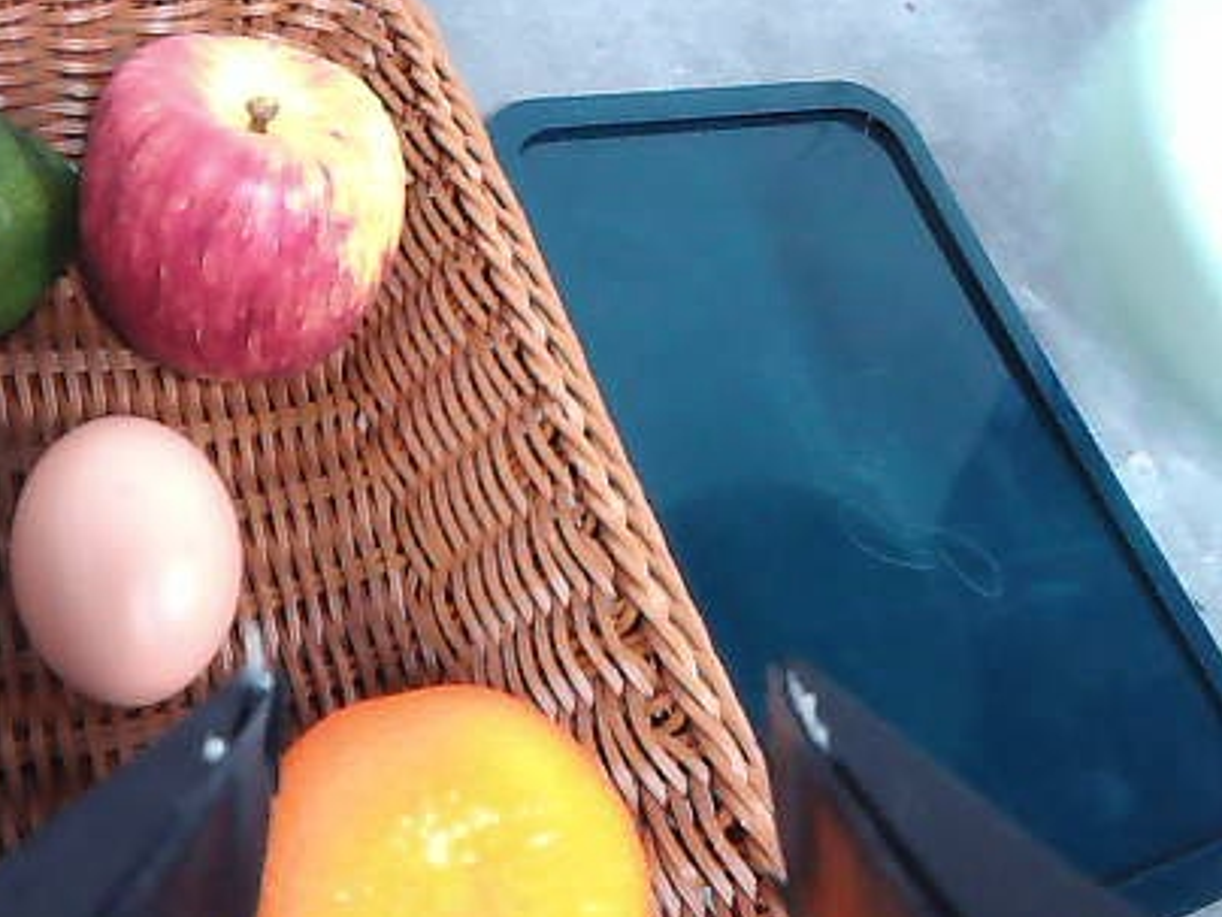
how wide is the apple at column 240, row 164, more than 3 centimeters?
yes

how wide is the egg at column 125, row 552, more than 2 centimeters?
yes

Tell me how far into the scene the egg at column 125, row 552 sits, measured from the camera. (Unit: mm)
263 millimeters

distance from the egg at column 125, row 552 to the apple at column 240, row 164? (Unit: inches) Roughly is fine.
3 inches

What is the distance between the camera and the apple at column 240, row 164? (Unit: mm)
280 millimeters

